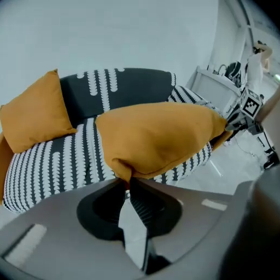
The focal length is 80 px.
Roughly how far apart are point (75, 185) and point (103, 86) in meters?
0.58

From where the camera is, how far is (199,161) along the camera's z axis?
0.43 metres

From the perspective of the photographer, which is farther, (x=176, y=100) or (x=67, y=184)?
(x=176, y=100)

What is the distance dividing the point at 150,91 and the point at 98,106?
1.414ft

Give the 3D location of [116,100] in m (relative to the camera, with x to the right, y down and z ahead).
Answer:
(-0.167, -0.290, 0.547)

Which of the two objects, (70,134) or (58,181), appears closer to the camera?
(58,181)

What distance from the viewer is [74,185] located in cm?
23.7

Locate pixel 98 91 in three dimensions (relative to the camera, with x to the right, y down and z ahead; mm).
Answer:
(-266, -329, 457)

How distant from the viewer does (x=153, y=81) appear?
1.913 ft

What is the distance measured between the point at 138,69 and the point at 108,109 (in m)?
0.39

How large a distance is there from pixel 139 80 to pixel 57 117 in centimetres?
59.0

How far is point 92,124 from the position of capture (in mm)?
470

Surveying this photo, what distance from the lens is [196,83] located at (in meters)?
0.83

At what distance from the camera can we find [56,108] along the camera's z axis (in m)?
0.28

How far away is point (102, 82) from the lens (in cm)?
43.8

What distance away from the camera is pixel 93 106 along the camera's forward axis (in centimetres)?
49.6

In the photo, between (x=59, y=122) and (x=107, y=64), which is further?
(x=107, y=64)
